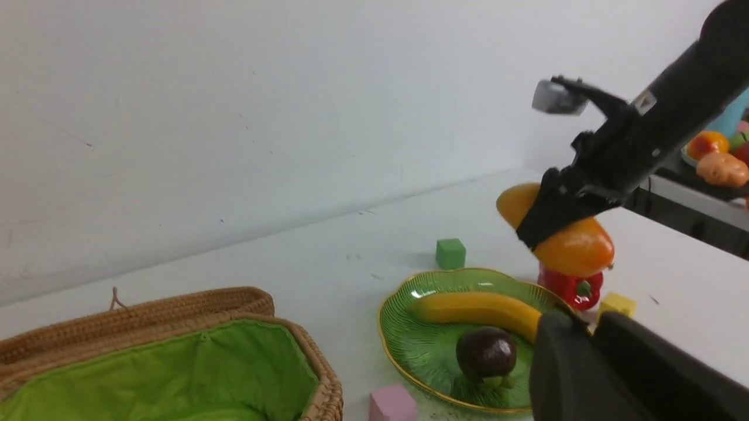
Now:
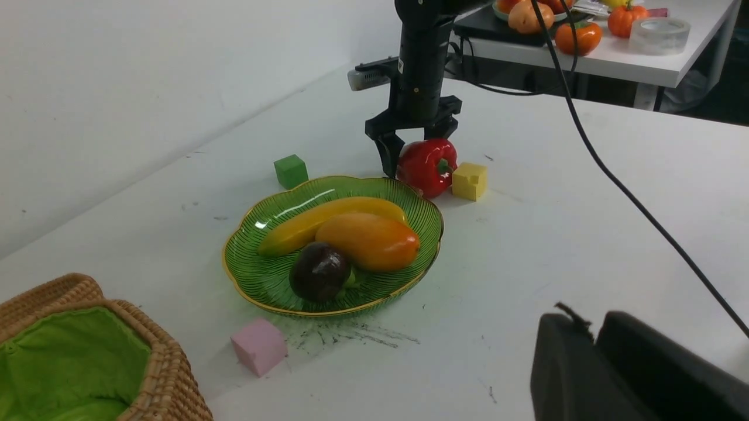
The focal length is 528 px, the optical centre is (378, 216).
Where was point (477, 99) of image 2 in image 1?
[645, 231]
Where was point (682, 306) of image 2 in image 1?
out of view
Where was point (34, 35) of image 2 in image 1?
[281, 87]
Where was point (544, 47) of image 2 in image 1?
[731, 202]
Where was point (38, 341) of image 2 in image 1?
[224, 339]
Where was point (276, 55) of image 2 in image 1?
[459, 145]
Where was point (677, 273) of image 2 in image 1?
out of view
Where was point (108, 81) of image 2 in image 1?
[320, 135]
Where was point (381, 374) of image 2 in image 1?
out of view
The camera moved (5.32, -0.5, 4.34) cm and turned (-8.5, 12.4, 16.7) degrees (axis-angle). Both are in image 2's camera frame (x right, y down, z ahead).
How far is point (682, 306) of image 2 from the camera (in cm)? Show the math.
Same point in image 1: out of view, so can't triangulate
Depth ≈ 49.7 cm
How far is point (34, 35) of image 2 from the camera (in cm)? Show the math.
Same point in image 1: (281, 87)
Lens distortion: small
Without the rotation = (281, 87) rotated by (8.5, -12.4, -16.7) degrees = (99, 44)
Parallax in x = 99 - 34 = 65 px
Pixels from centre = 99 - 378 = -279 px
Depth = (focal length · move right - pixels from centre · move ahead) / parallax = (528 · 5.32 - (-279) · 4.34) / 65 = (2808.96 - (-1210.86)) / 65 = 4019.82 / 65 = 61.8 cm
